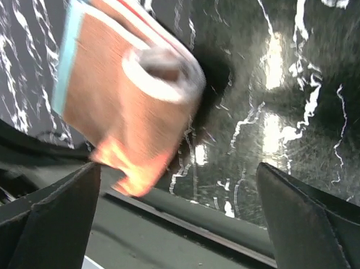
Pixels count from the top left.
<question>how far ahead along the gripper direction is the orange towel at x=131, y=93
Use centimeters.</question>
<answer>5.5 centimeters</answer>
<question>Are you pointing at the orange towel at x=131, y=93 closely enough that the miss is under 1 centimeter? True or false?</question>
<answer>false</answer>
